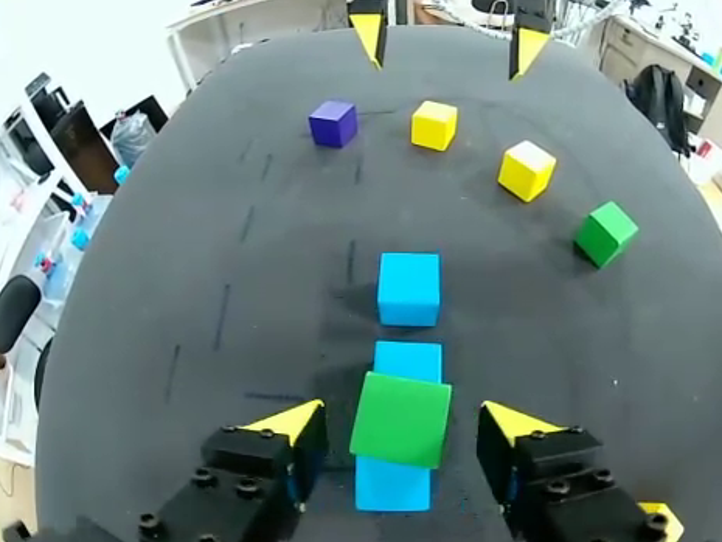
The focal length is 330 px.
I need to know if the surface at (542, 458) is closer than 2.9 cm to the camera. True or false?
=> False.
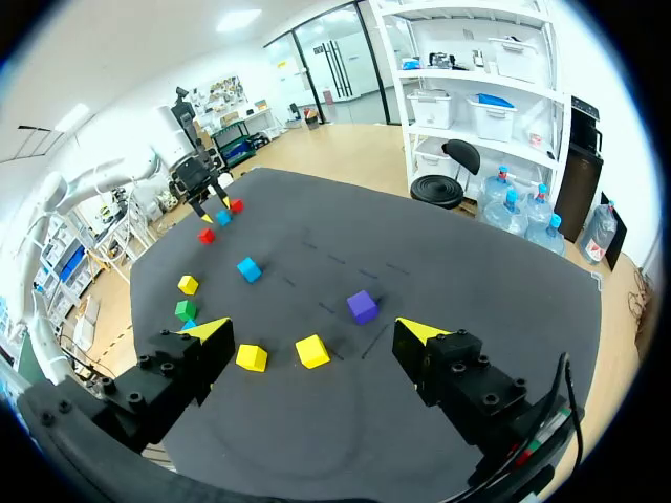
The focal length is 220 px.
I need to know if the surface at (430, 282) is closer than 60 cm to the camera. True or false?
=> True.
